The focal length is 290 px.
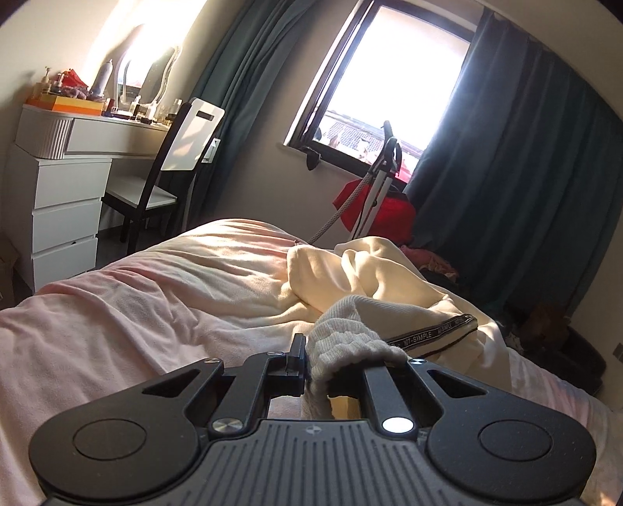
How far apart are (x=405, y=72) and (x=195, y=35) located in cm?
140.7

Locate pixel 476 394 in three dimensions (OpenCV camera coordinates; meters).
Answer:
(0.048, 0.037, 0.071)

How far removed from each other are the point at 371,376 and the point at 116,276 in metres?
0.372

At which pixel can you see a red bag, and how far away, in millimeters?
[386, 206], 1365 millimeters

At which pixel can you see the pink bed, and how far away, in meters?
[148,296], 0.319 meters

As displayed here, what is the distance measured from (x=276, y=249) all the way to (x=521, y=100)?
188.2 cm

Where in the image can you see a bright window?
[393,77]

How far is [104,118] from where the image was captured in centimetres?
73.8

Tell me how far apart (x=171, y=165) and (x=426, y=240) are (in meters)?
1.418

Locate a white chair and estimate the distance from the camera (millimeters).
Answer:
(183, 155), 1208 millimeters

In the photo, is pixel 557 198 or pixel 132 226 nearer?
pixel 132 226

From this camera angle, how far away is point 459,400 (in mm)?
64

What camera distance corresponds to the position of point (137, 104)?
3.598 ft

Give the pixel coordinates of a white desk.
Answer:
[78,136]

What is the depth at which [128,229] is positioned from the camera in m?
1.499

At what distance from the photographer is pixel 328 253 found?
0.562 metres

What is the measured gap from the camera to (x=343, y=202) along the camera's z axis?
4.696ft

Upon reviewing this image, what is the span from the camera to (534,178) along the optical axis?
139.1 centimetres

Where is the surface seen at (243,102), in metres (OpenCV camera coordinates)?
(-0.457, -1.088, 1.616)

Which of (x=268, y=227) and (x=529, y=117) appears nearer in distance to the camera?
(x=268, y=227)

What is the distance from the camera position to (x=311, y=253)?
539mm

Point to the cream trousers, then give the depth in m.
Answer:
(373, 272), 0.505 m

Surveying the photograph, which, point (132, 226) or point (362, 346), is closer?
point (362, 346)
